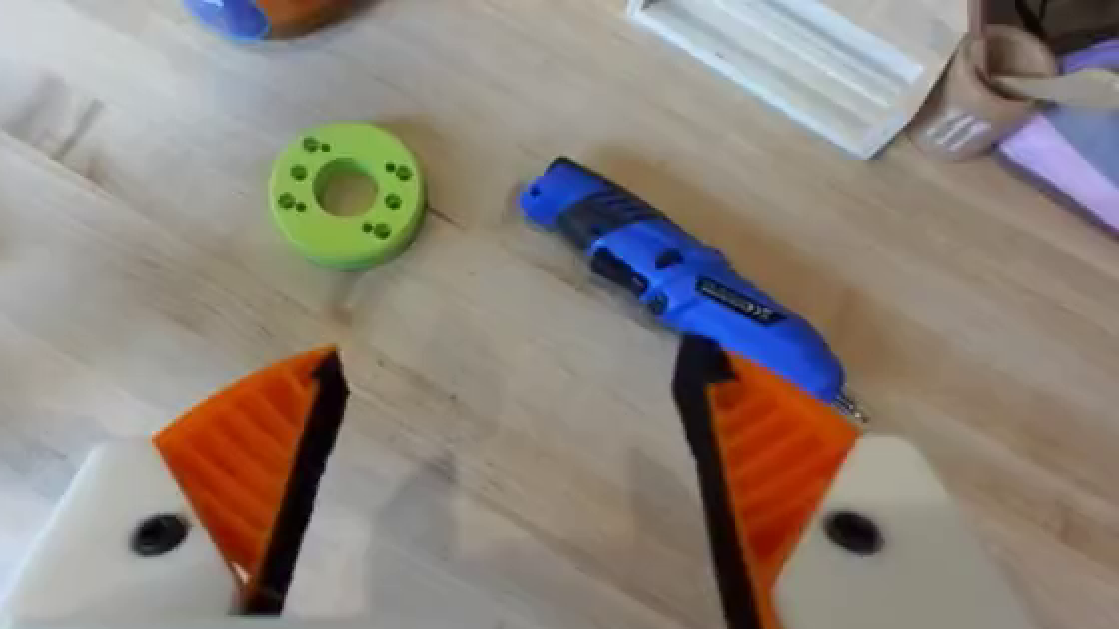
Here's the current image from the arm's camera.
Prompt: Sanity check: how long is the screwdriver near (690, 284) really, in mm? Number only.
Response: 229

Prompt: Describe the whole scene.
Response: A gripper with two orange and black fingers is over a wooden surface. Ahead of it lie a green ring with small holes and a blue and black power screwdriver. Near the top edge are a white tray-like object, a brown cup-like container and a few other partly visible items.

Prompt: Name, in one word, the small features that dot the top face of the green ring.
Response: Holes

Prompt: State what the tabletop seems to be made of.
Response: The tabletop seems to be made of light-coloured wood.

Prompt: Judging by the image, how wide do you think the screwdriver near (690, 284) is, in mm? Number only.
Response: 51

